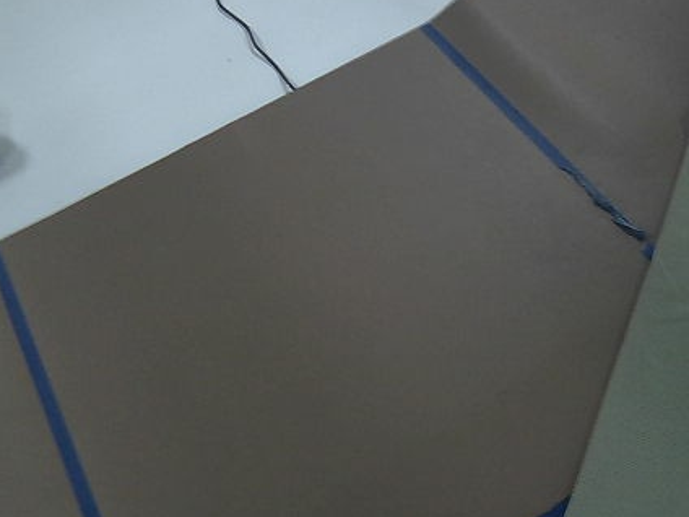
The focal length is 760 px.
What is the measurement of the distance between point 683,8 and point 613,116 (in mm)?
137

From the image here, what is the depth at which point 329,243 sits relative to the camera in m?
0.557

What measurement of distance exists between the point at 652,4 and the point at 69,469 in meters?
0.586

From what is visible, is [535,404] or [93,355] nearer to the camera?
[535,404]

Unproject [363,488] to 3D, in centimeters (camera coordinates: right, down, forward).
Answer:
(1.1, 14.1, 45.8)

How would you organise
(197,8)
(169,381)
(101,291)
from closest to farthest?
(169,381)
(101,291)
(197,8)

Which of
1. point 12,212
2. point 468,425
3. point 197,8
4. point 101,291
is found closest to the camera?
point 468,425

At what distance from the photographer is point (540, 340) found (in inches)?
19.43

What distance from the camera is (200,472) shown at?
0.477 meters

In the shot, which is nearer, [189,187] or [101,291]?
[101,291]

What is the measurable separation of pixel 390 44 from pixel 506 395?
1.094ft

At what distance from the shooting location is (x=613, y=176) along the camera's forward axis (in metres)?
0.555

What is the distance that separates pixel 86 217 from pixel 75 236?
19 mm

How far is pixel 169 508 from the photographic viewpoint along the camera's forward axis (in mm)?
468

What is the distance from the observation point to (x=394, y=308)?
0.521 m

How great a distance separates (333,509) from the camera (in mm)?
454

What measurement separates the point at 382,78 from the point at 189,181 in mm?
182

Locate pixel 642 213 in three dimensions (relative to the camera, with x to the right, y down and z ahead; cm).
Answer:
(21.4, -3.2, 53.5)

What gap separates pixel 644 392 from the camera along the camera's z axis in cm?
46.6

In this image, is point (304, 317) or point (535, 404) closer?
point (535, 404)

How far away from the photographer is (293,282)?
54.3 cm

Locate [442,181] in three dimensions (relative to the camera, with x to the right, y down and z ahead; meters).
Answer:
(0.075, -0.059, 0.574)

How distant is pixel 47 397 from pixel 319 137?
0.279 metres
